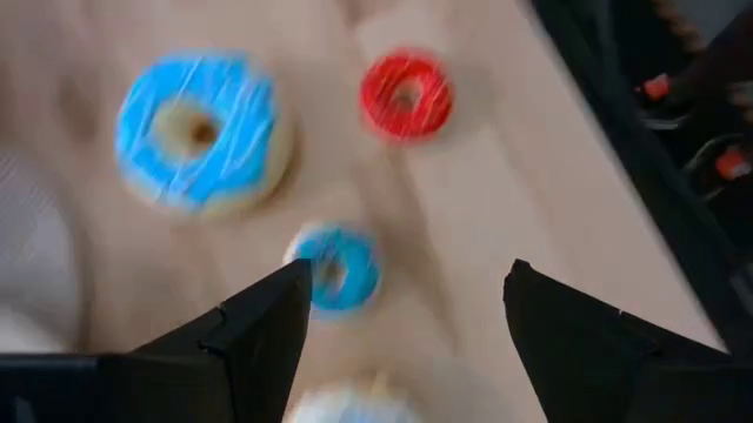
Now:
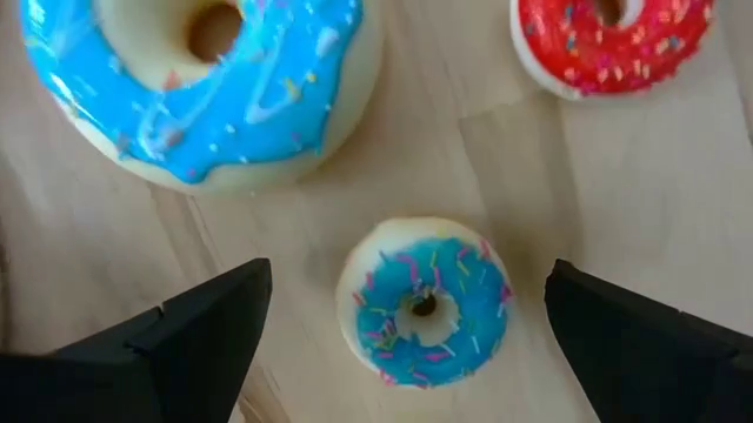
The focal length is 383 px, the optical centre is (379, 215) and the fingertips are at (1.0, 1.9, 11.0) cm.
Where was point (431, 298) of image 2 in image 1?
[332, 264]
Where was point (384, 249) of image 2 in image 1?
[299, 239]
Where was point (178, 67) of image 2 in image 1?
[189, 152]
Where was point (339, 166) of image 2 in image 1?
[276, 203]
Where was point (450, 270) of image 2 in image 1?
[340, 246]
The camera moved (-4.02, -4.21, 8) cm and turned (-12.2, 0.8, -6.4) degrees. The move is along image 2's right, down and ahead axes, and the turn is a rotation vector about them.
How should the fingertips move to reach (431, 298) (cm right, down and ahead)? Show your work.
Match in image 1: (332, 264)
Lens distortion: small
Without the rotation = (332, 264) rotated by (12.2, -0.8, 6.4) degrees = (326, 176)
Shift in y = 176 - 298 = -122 px
Pixels from centre = 176 - 215 = -39 px
Depth = (focal length * move down - pixels from centre * move ahead) / shift = (383 * (-4.21) - (-39) * 8) / (-122) = (-1612.43 - (-312)) / (-122) = -1300.43 / (-122) = 10.7 cm
Right of the camera = (x - centre x) * depth / focal length = (431 - 379) * 10.7 / 383 = 1.5 cm
Down from the camera = (y - centre y) * depth / focal length = (298 - 215) * 10.7 / 383 = 2.3 cm
Offset = (right, down, depth) - fingertips = (1.5, 2.3, 10.7) - (1.0, 1.9, 11.0) = (0.5, 0.4, -0.3) cm
Between the fingers? yes
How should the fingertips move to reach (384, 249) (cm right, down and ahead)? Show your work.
Match in image 1: (299, 239)
Lens distortion: small
Without the rotation = (299, 239) rotated by (12.2, -0.8, 6.4) degrees = (295, 148)
Shift in y = 148 - 249 = -101 px
Pixels from centre = 148 - 215 = -67 px
Depth = (focal length * move down - pixels from centre * move ahead) / shift = (383 * (-4.21) - (-67) * 8) / (-101) = (-1612.43 - (-536)) / (-101) = -1076.43 / (-101) = 10.7 cm
Right of the camera = (x - centre x) * depth / focal length = (384 - 379) * 10.7 / 383 = 0.1 cm
Down from the camera = (y - centre y) * depth / focal length = (249 - 215) * 10.7 / 383 = 0.9 cm
Offset = (right, down, depth) - fingertips = (0.1, 0.9, 10.7) - (1.0, 1.9, 11.0) = (-0.9, -1.0, -0.3) cm
Between the fingers? maybe
